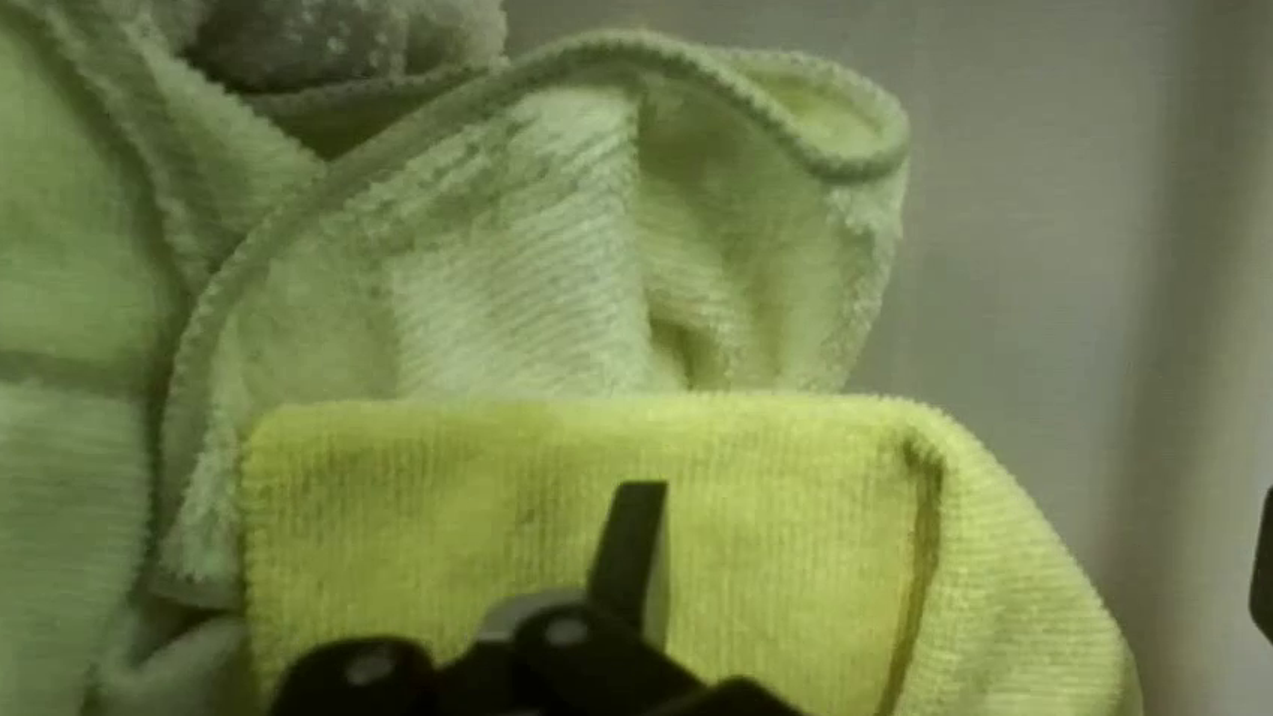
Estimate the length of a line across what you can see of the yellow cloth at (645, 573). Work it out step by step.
Actual size ≈ 12.7 cm
Opposite edges: (245, 555), (1097, 595)
Size in pixels = √((1097 - 245)² + (595 - 555)²) = 853 px
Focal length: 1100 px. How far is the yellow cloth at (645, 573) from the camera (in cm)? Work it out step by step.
Depth = focal length · actual size / size in pixels = 1100 · 12.7 / 853 = 16.4 cm
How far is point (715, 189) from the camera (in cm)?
17.6
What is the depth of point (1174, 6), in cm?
19.5
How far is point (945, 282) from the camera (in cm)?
21.7
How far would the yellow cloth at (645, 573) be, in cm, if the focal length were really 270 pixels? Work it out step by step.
Depth = focal length · actual size / size in pixels = 270 · 12.7 / 853 = 4.0 cm
